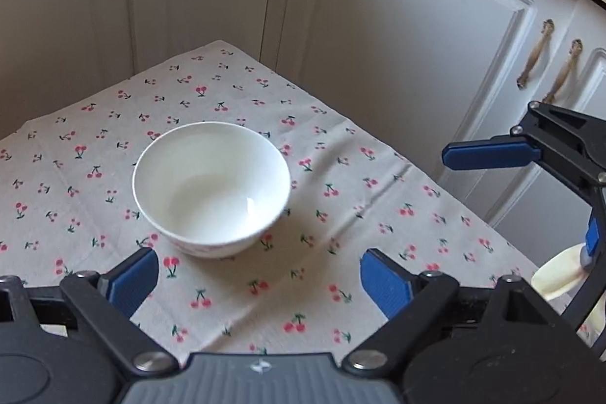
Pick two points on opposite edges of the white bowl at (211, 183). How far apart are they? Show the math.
True span ~ 10.6 cm
Edge pixels: (162, 233), (259, 134)
Span in the image = sqrt((259 - 162)**2 + (233 - 134)**2) = 139 px
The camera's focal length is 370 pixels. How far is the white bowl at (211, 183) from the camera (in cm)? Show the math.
Depth = focal length * true span / span in the image = 370 * 10.6 / 139 = 28.2 cm
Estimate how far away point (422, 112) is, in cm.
70.1
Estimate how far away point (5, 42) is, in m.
0.444
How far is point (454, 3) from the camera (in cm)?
53.6
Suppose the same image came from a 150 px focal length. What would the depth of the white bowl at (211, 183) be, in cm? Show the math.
Depth = focal length * true span / span in the image = 150 * 10.6 / 139 = 11.4 cm
